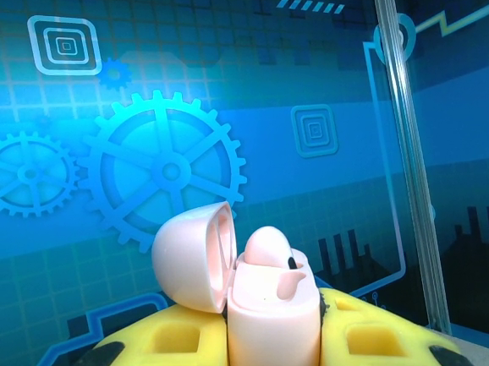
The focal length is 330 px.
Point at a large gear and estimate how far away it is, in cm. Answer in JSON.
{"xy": [123, 201], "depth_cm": 53.8}
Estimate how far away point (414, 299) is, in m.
0.855
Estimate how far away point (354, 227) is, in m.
0.772
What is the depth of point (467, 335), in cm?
78.3
